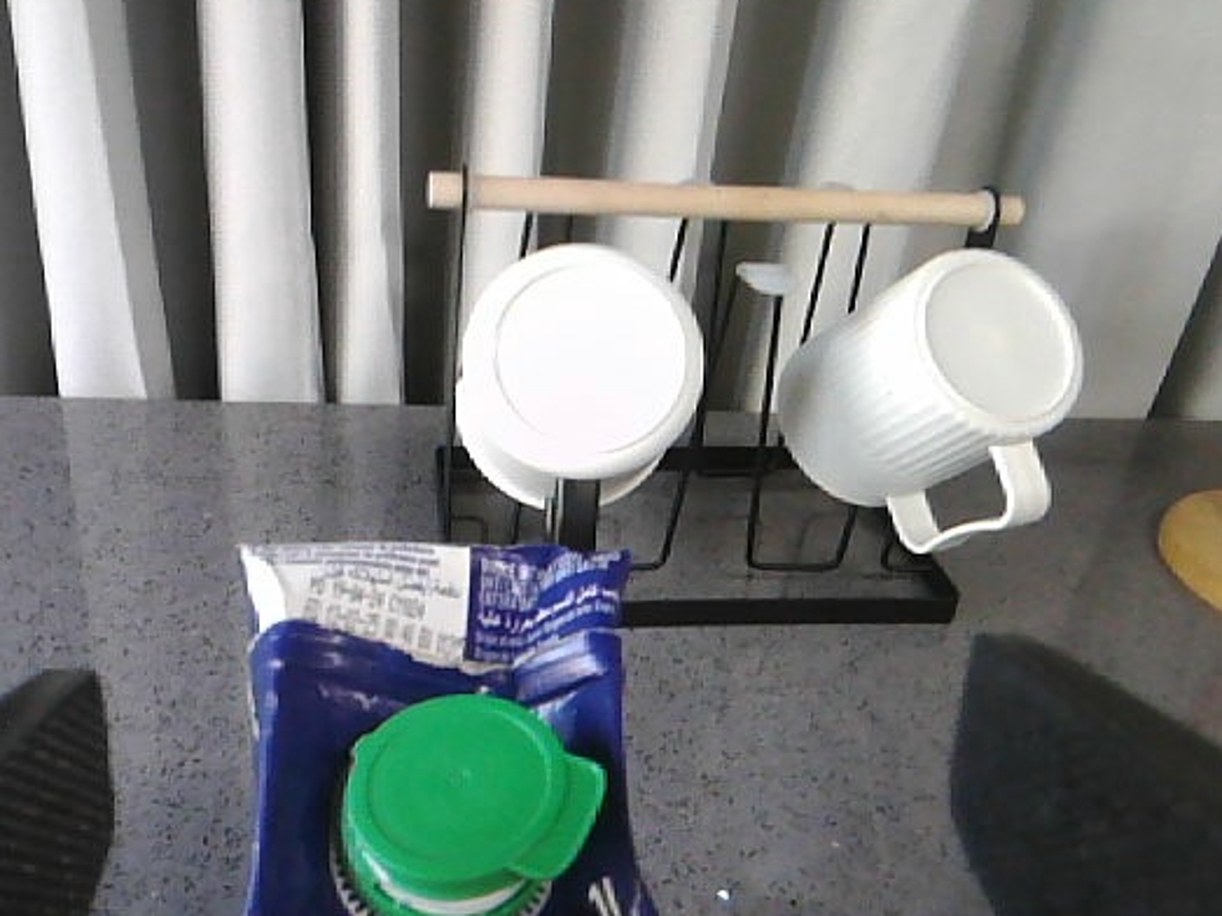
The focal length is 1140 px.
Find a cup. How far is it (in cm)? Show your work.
Location: (956, 370)
Opposite edges: (832, 493), (1073, 328)
Span in pixels = sqrt((1073 - 832)^2 + (493 - 328)^2) = 292 px
Real span: about 11.3 cm
Depth = focal length * real span / span in pixels = 1140 * 11.3 / 292 = 44.1 cm
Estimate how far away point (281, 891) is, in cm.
15.0
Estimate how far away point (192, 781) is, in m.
0.39
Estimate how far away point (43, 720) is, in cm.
8.5
